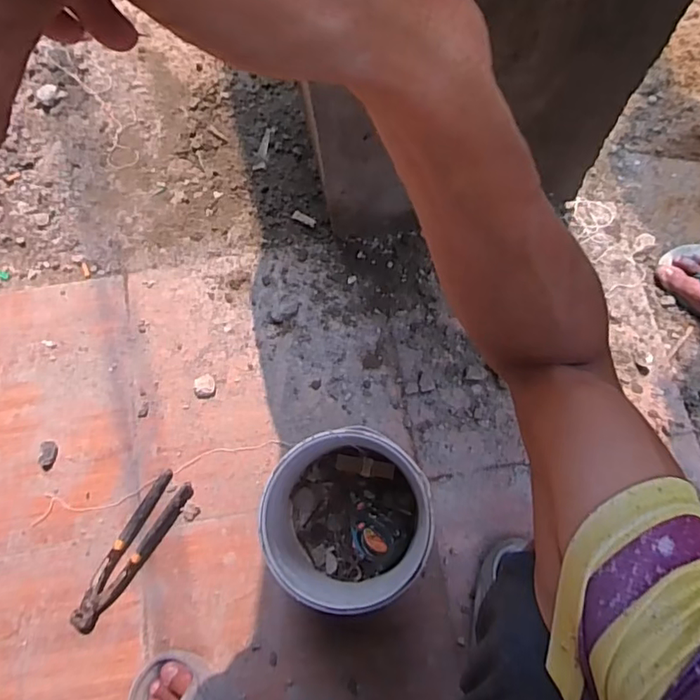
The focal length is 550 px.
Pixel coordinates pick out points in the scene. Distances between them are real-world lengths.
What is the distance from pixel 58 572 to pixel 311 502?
1.186 feet

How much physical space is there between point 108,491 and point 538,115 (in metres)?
0.759

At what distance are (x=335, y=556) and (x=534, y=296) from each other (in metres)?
0.554

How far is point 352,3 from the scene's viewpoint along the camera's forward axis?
123 millimetres

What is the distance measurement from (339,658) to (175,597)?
0.233m

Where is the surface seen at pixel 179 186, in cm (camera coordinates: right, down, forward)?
(-27.9, -26.8, 89.5)

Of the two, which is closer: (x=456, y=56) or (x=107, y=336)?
(x=456, y=56)

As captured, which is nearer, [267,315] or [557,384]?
[557,384]

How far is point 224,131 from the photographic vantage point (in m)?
0.922

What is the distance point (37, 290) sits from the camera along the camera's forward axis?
0.880 meters

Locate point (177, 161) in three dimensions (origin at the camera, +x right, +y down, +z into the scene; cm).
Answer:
(-28.4, -31.0, 89.9)

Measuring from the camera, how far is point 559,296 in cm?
28.3

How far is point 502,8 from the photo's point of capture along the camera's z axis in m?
0.504

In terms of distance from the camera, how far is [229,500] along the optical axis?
77.3 centimetres

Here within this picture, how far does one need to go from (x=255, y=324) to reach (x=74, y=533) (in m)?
0.390

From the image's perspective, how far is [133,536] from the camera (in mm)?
750

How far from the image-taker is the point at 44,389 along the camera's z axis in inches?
32.57

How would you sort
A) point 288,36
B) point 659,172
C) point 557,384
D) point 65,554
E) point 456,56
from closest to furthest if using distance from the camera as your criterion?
1. point 288,36
2. point 456,56
3. point 557,384
4. point 65,554
5. point 659,172

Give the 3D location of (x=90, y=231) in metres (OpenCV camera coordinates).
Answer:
(-0.422, -0.192, 0.888)

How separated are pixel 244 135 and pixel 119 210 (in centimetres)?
24.1

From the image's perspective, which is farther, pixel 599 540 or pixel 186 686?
pixel 186 686

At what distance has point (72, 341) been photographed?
85.0 cm

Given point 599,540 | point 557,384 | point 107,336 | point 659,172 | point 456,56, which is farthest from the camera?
point 659,172
